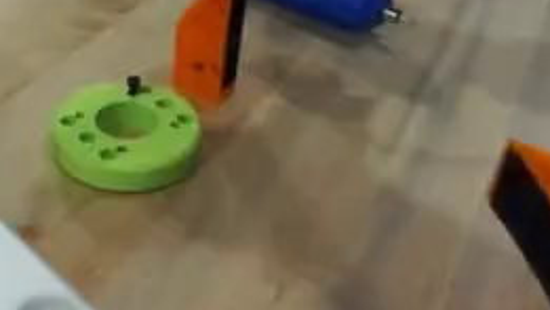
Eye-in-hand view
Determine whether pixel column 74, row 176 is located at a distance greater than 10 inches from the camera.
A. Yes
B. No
A.

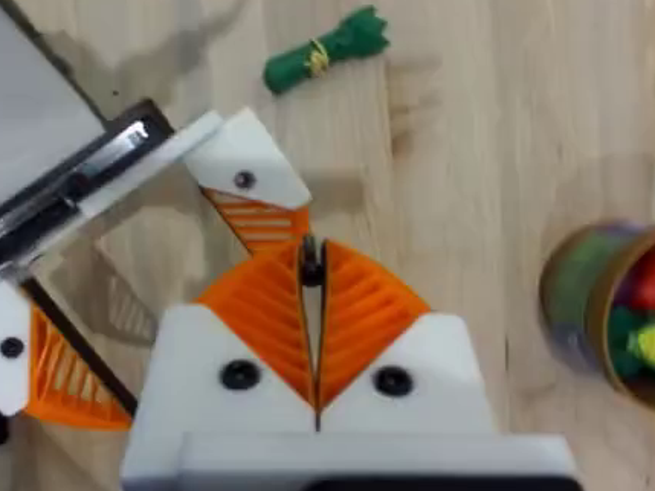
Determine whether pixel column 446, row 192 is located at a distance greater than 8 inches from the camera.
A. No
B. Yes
B.

